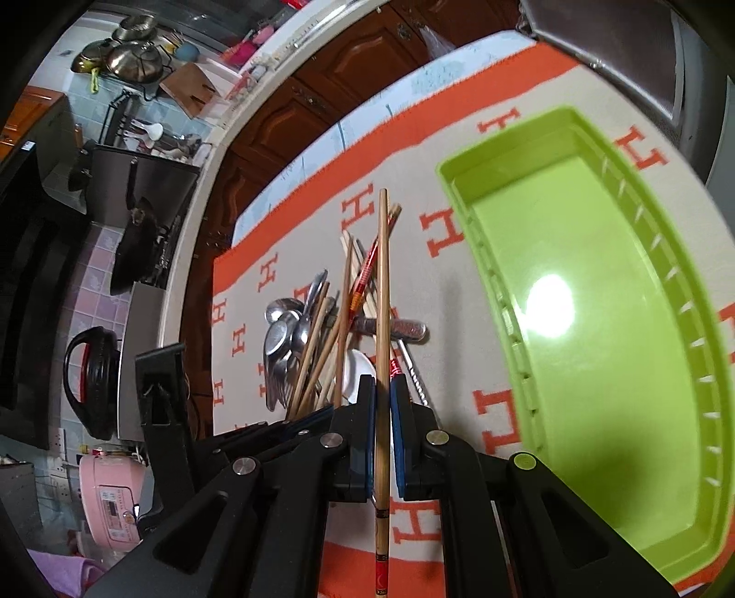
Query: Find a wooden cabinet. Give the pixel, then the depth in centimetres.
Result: column 322, row 106, 69.9 centimetres
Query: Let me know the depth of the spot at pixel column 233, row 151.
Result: 76.1 centimetres
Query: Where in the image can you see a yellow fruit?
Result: no yellow fruit visible
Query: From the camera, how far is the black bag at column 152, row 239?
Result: not visible
